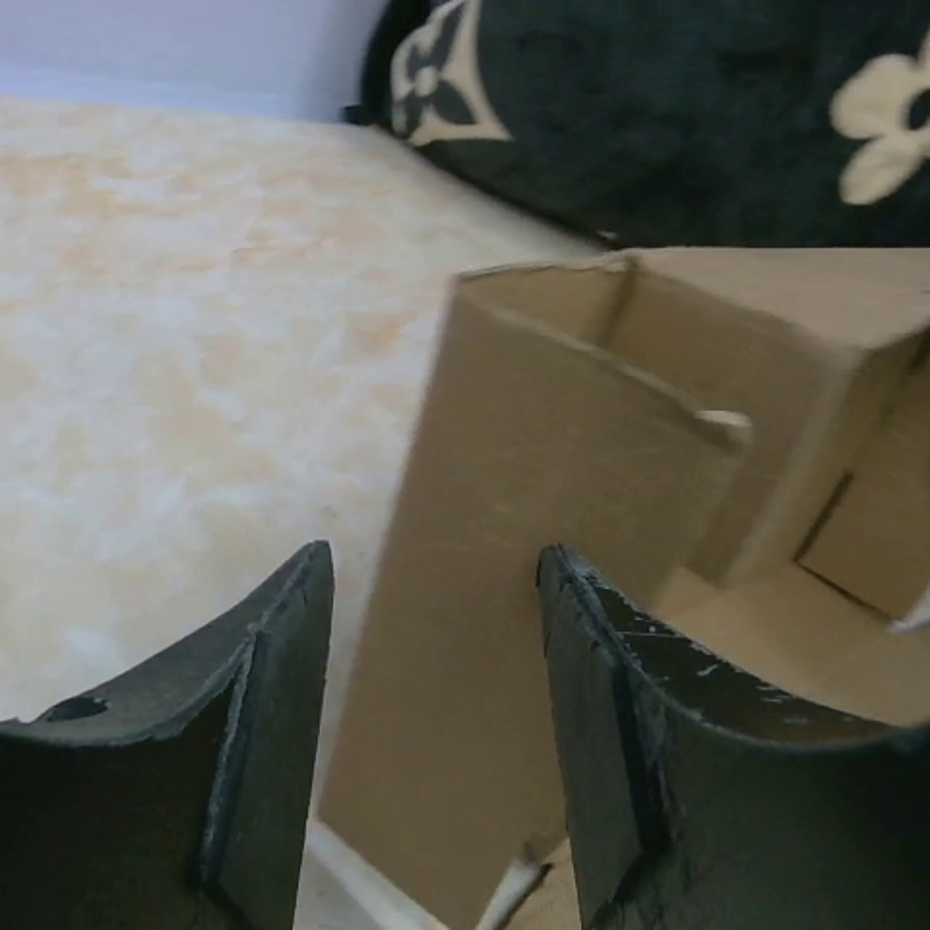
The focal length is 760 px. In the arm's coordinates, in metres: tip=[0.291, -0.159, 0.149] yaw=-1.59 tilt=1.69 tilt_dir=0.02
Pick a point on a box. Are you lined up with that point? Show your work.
Box: pixel (595, 392)
Going straight down, the gripper lands at: (368, 717)
Offset right in the image ≈ 0.016 m
Offset up in the image ≈ 0.011 m
Image right, in the arm's axes = (cos(yaw), sin(yaw)) = (cos(-1.59), sin(-1.59)) = (-0.019, -1.000)
Image up, in the arm's axes = (-sin(yaw), cos(yaw)) = (1.000, -0.019)
Move = offset right · image right + offset up · image up = 0.016 · (-0.019, -1.000) + 0.011 · (1.000, -0.019) = (0.011, -0.016) m
New position = tip + move = (0.291, -0.159) + (0.011, -0.016) = (0.302, -0.175) m
Distance to move = √(0.011² + (-0.016)²) = 0.019 m
Lined up (within 0.02 m)? 0.019 < 0.02, so yes
